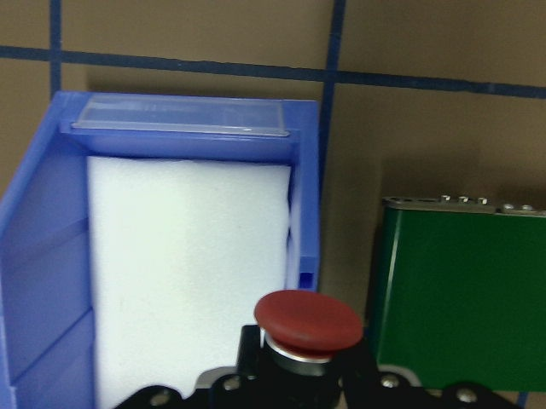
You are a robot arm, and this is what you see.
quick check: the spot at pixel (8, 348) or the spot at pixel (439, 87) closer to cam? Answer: The spot at pixel (8, 348) is nearer.
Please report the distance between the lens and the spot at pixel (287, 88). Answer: Depth: 34.7 centimetres.
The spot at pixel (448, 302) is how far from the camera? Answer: I'd estimate 31.6 centimetres.
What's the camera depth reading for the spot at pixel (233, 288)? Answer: About 35.2 centimetres from the camera.
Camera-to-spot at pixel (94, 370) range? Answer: Depth: 36.7 centimetres.
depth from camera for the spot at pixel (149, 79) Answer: 34.6 centimetres, roughly.
